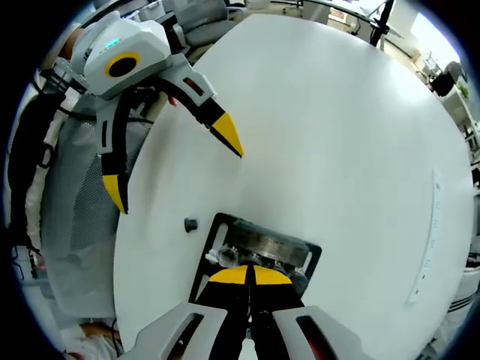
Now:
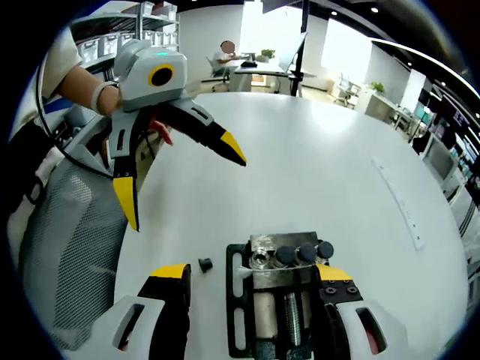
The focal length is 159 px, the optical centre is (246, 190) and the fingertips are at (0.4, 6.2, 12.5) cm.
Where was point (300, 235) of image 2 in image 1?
[289, 245]
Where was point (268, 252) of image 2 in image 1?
[239, 252]
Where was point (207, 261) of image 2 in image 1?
[192, 223]
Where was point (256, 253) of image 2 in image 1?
[228, 249]
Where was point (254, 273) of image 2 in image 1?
[219, 264]
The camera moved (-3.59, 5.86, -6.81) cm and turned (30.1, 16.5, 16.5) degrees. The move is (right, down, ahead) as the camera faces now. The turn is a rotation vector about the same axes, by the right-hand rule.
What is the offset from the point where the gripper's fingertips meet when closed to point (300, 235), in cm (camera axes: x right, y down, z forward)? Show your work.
In image 1: (289, 245)
Lens distortion: small
Without the rotation = (289, 245) rotated by (-30.1, -16.5, -16.5) degrees = (282, 348)
Disparity in y = 348 - 235 = 113 px
Pixels from centre = 348 - 190 = 158 px
Depth = (focal length * move down - pixels from centre * move ahead) / disparity = (159 * 5.86 - 158 * (-6.81)) / 113 = (931.74 - (-1075.98)) / 113 = 2007.72 / 113 = 17.8 cm
Right of the camera: about 6.4 cm
Down from the camera: about 5.4 cm
Offset = (right, down, depth) - fingertips = (6.4, 5.4, 17.8) - (0.4, 6.2, 12.5) = (6.0, -0.8, 5.3) cm
Between the fingers? no
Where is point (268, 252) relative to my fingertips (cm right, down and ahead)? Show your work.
In image 1: (239, 252)
Lens distortion: small
Without the rotation = (239, 252) rotated by (-30.1, -16.5, -16.5) degrees = (221, 404)
Disparity in y = 404 - 252 = 152 px
Pixels from centre = 404 - 190 = 214 px
Depth = (focal length * move down - pixels from centre * move ahead) / disparity = (159 * 5.86 - 214 * (-6.81)) / 152 = (931.74 - (-1457.34)) / 152 = 2389.08 / 152 = 15.7 cm
Right of the camera: about 2.2 cm
Down from the camera: about 6.5 cm
Offset = (right, down, depth) - fingertips = (2.2, 6.5, 15.7) - (0.4, 6.2, 12.5) = (1.8, 0.3, 3.2) cm
Between the fingers? no
